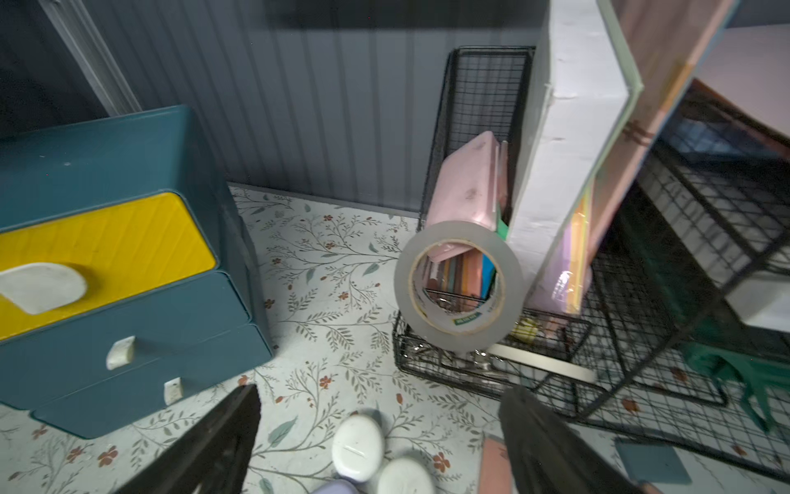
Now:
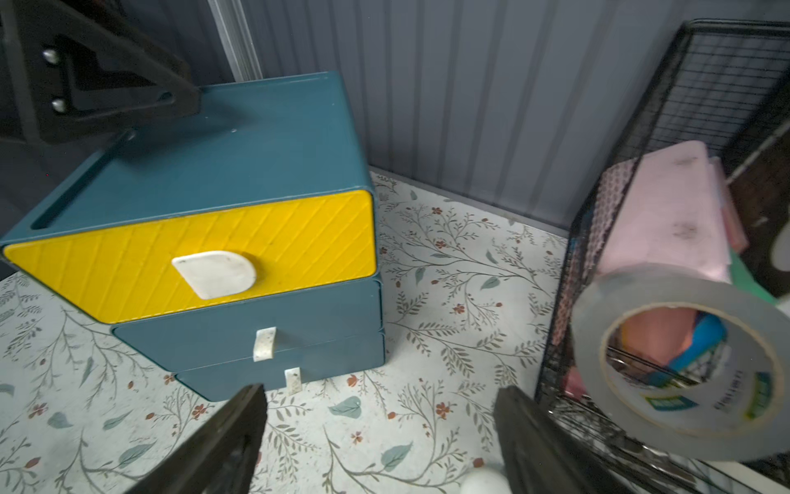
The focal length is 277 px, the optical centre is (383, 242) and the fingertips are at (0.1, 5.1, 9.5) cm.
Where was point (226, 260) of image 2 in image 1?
[46, 271]
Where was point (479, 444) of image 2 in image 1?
[355, 400]
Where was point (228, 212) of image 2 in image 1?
[40, 227]
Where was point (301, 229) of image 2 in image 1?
[122, 234]
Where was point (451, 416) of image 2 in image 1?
[332, 384]
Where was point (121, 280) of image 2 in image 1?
out of view
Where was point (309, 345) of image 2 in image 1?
[179, 350]
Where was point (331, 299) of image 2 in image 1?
[182, 298]
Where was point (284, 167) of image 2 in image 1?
[102, 185]
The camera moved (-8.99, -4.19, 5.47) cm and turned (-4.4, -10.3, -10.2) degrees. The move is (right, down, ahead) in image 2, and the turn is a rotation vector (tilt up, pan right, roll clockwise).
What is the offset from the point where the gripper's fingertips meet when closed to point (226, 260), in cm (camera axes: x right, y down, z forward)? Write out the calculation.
In image 1: (46, 271)
Lens distortion: small
With the camera's turn undone = (46, 271) rotated by (4.4, 10.3, 10.2) degrees = (149, 200)
Disparity in x = 149 - 226 = -77 px
Pixels from centre = 149 - 383 = -234 px
Depth = (focal length * move right - pixels from centre * move ahead) / disparity = (277 * (-8.99) - (-234) * 5.47) / (-77) = (-2490.23 - (-1279.98)) / (-77) = -1210.25 / (-77) = 15.7 cm
Right of the camera = (x - centre x) * depth / focal length = (226 - 383) * 15.7 / 277 = -8.9 cm
Down from the camera = (y - centre y) * depth / focal length = (260 - 242) * 15.7 / 277 = 1.0 cm
Offset = (right, down, depth) - fingertips = (-8.9, 1.0, 15.7) - (0.1, 5.1, 9.5) = (-9.0, -4.1, 6.2) cm
Between the fingers? no
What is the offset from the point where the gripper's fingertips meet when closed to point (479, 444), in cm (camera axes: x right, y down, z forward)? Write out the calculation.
In image 1: (355, 400)
Lens distortion: small
With the camera's turn undone = (355, 400) rotated by (4.4, 10.3, 10.2) degrees = (380, 369)
Disparity in x = 380 - 479 = -99 px
Pixels from centre = 380 - 383 = -3 px
Depth = (focal length * move right - pixels from centre * move ahead) / disparity = (277 * (-8.99) - (-3) * 5.47) / (-99) = (-2490.23 - (-16.41)) / (-99) = -2473.82 / (-99) = 25.0 cm
Right of the camera: about 8.7 cm
Down from the camera: about 17.1 cm
Offset = (right, down, depth) - fingertips = (8.7, 17.1, 25.0) - (0.1, 5.1, 9.5) = (8.6, 12.0, 15.5) cm
Between the fingers? no
